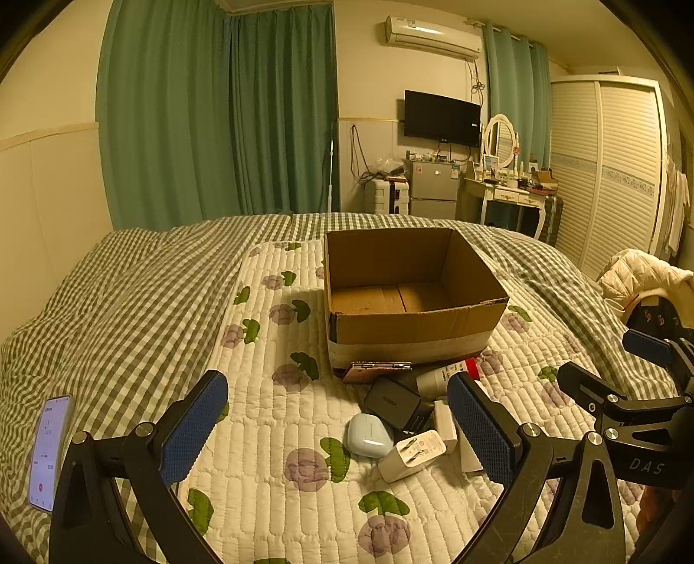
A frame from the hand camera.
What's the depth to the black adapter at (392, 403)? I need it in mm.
271 mm

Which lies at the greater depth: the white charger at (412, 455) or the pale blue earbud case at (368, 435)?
the pale blue earbud case

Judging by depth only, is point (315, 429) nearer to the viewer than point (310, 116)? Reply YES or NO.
YES

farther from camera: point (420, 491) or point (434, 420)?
point (434, 420)

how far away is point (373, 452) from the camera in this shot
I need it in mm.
230 mm

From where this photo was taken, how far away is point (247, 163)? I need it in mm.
2083 mm

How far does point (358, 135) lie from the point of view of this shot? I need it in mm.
1978 mm

